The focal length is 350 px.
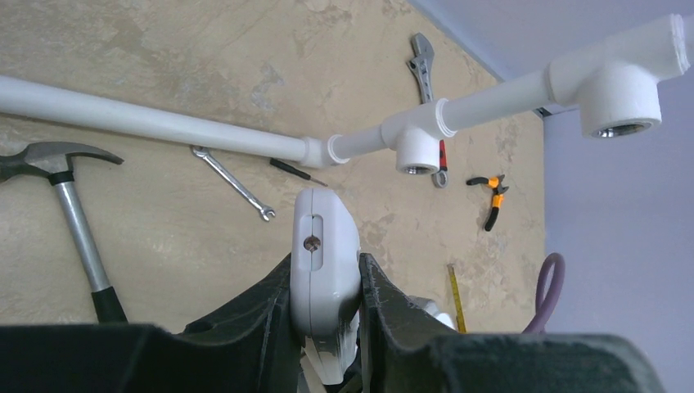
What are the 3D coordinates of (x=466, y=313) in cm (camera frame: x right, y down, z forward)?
(19.7, 19.7, 60.2)

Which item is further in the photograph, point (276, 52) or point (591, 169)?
point (591, 169)

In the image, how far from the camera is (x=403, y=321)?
7.8 cm

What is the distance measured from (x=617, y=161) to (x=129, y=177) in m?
0.967

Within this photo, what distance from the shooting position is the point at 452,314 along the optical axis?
1.892 feet

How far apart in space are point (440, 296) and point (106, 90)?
1.652ft

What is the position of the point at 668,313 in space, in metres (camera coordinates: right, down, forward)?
(0.624, 0.224, 0.687)

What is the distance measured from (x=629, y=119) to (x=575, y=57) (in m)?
0.050

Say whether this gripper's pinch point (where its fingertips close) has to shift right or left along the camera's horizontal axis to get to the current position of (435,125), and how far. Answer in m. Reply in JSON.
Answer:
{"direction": "right", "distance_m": 0.076}

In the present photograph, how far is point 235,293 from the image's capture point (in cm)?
34.9

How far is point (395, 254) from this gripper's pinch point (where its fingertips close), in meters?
0.365

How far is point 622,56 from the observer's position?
0.195 meters

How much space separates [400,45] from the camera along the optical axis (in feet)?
1.838

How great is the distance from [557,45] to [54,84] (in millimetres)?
796

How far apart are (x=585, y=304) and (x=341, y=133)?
72.0 centimetres

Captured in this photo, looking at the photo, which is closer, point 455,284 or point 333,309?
point 333,309

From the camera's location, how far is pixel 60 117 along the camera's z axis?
0.857 feet

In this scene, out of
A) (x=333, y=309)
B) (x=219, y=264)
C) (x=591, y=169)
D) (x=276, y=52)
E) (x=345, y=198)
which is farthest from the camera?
(x=591, y=169)

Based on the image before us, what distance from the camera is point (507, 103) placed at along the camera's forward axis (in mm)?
249

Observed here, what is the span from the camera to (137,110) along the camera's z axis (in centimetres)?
28.8

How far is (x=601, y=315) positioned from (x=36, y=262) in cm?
95.9

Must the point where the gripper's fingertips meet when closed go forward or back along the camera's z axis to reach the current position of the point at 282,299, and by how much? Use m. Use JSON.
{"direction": "back", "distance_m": 0.056}

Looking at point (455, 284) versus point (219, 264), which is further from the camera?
point (455, 284)

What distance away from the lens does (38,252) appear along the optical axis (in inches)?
10.11

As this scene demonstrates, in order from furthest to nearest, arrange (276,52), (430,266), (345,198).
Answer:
(430,266)
(345,198)
(276,52)

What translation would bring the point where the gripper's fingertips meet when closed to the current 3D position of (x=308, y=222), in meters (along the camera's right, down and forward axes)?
(-0.006, -0.017, -0.038)

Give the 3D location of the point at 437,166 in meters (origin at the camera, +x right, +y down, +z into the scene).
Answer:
(0.072, -0.028, 0.299)
